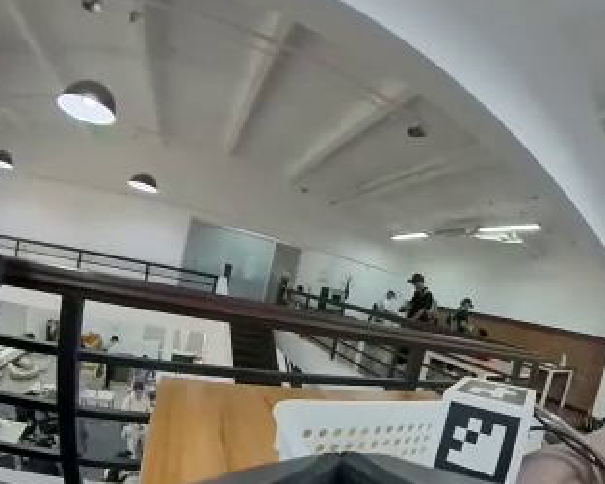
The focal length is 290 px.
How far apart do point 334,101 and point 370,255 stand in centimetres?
367.6

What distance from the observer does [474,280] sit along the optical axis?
5.252 meters

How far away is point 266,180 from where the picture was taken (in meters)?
6.585

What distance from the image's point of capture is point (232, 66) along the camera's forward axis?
3825 millimetres

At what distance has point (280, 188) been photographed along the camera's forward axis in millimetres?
6654

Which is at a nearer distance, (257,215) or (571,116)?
(571,116)

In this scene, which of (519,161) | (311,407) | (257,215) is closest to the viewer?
(311,407)

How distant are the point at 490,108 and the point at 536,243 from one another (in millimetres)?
4747

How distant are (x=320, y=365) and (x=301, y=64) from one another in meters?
4.247

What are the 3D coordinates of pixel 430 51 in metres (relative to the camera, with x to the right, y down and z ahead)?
(0.534, -0.882, 1.176)

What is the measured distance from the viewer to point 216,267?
6.459 meters

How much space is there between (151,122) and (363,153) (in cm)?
387.8

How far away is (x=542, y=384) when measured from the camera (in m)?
3.273

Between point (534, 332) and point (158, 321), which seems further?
point (158, 321)

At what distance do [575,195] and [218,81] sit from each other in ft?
14.740

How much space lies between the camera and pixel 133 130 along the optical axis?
561.3 centimetres

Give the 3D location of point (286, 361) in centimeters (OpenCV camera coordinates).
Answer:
(-36.7, 235.4, 545.9)

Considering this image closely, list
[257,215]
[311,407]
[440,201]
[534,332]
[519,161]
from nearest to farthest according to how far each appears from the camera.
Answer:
[311,407]
[519,161]
[534,332]
[440,201]
[257,215]

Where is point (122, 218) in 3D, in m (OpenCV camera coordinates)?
(-3.767, -0.614, 5.858)

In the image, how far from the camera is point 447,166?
415.4cm

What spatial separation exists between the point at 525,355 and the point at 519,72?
6.123 feet

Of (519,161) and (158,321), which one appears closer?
(519,161)

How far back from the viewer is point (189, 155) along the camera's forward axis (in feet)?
19.995
